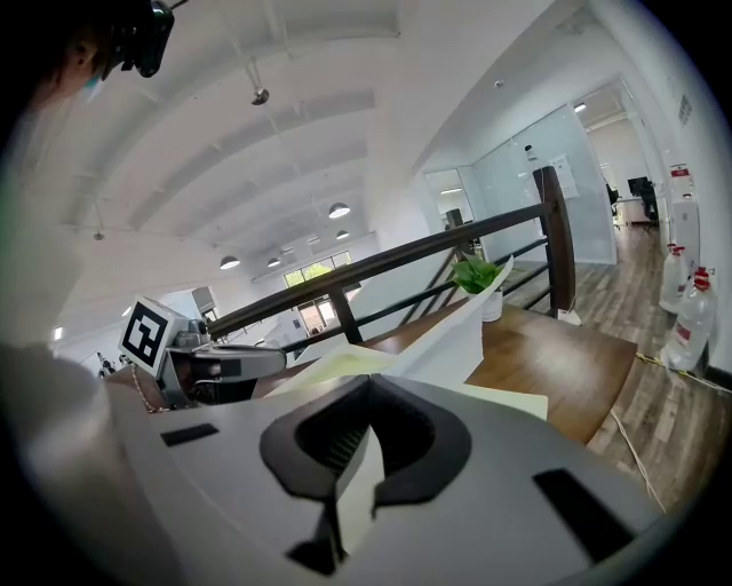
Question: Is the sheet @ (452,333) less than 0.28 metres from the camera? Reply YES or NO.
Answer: YES.

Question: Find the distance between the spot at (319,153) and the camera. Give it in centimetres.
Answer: Close to 307.8 centimetres.

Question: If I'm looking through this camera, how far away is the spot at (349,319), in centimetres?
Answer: About 69.3 centimetres from the camera.

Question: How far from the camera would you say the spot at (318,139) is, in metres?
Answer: The spot at (318,139) sits about 2.671 metres away.

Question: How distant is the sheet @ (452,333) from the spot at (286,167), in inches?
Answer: roughly 175.5 inches

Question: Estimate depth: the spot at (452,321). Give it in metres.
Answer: It's 0.138 metres away.

